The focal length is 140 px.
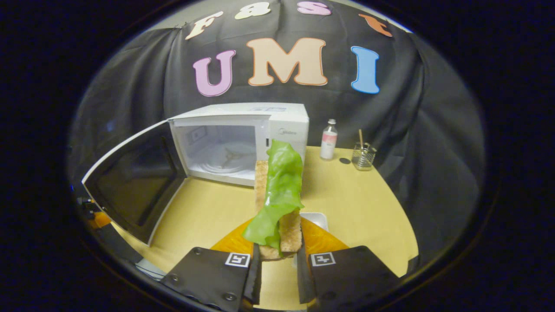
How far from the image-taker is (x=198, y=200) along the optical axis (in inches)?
14.57

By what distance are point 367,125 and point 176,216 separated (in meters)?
0.944

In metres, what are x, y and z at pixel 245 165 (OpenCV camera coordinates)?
(-0.109, 0.027, 0.464)

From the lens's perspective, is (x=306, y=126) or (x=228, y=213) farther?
(x=228, y=213)

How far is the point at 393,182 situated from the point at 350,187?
1.951 feet

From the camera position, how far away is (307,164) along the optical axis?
23.07 inches

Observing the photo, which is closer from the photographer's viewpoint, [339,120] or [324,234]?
[324,234]

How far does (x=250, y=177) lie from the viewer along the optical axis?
1.350 feet

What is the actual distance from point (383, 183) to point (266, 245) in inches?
23.09

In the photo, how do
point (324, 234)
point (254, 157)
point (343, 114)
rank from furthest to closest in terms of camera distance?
point (343, 114), point (254, 157), point (324, 234)

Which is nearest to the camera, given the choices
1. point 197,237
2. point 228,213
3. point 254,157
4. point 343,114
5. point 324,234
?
point 324,234

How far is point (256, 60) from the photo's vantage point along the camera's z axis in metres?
0.500

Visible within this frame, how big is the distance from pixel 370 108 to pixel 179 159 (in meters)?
0.902

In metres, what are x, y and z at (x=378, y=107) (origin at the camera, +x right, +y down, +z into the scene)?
(0.535, -0.311, 0.541)

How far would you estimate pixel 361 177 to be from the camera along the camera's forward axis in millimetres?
497

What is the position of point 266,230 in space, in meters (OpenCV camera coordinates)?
(-0.008, 0.057, 0.085)

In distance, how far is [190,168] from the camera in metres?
0.442

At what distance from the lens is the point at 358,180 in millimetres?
481

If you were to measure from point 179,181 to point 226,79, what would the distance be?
57.3 cm

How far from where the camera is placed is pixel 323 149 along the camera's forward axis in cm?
60.3

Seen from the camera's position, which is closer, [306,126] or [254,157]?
[306,126]

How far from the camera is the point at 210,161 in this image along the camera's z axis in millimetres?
467

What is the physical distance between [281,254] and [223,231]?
275mm
